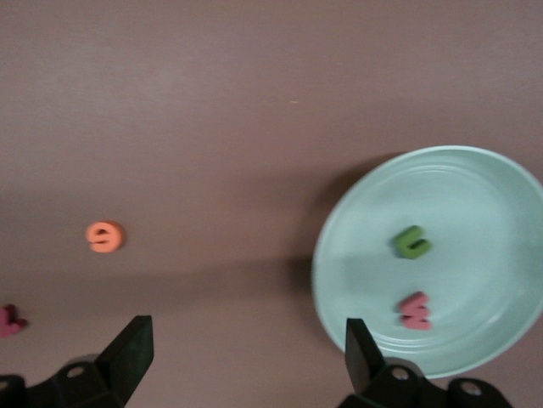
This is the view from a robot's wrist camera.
camera-to-pixel 219,242 distance (centimeters): 27.6
pixel 484,269 depth value (centimeters): 28.4
pixel 187,167 depth value (centimeters): 26.1
depth to pixel 153,323 (centimeters): 29.1
pixel 484,269–pixel 153,323 distance (centimeters): 29.6
lens-to-pixel 376,309 distance (centimeters): 28.7
